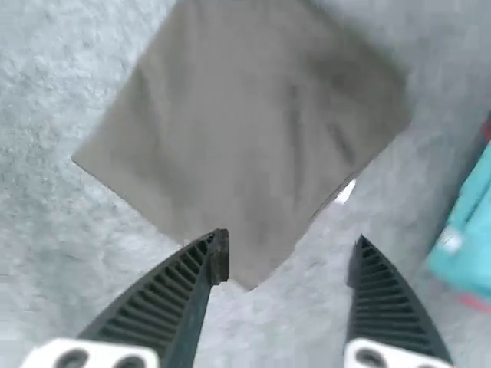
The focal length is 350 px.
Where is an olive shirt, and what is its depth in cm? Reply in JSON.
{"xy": [245, 130], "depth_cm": 23.7}
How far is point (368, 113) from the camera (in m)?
0.226
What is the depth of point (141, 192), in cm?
26.0
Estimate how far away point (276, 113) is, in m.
0.232
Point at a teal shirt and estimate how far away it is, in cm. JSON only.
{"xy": [469, 223], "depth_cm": 20.8}
